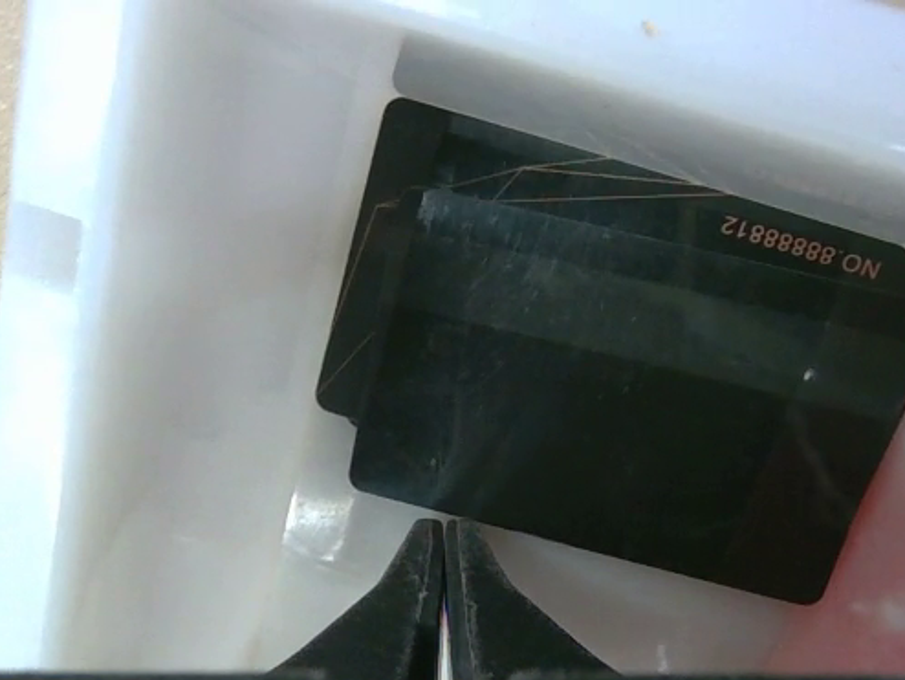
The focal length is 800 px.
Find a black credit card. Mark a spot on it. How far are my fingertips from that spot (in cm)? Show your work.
Where the fingertips would meet: pixel (444, 534), depth ≈ 15.0 cm
Black credit card: pixel (629, 349), depth ≈ 13.4 cm
Forward = object depth − fingertip depth = 13.4 − 15.0 = -1.6 cm
Right of the fingertips ≈ 3.1 cm
Down from the fingertips ≈ -3.3 cm
Total distance = √(forward² + right² + down²) = √((-1.6)² + 3.1² + (-3.3)²) = 4.8 cm
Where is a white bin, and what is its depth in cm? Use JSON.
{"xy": [187, 541], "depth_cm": 15.9}
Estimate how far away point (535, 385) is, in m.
0.138
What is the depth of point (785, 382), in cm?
13.2
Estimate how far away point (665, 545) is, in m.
0.144
